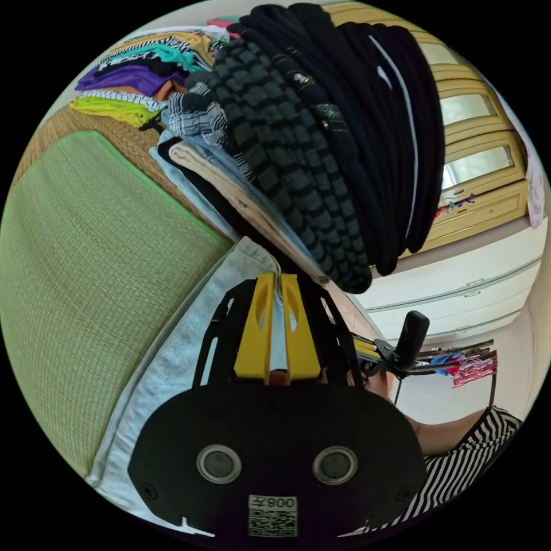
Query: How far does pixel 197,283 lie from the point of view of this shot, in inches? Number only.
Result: 8.1
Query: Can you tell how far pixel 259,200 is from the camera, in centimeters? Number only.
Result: 19.3
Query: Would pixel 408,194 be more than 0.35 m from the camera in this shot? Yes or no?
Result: no
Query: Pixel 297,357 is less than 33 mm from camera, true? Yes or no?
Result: no
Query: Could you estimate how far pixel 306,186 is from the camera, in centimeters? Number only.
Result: 15.1
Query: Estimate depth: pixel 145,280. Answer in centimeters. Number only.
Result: 15.9
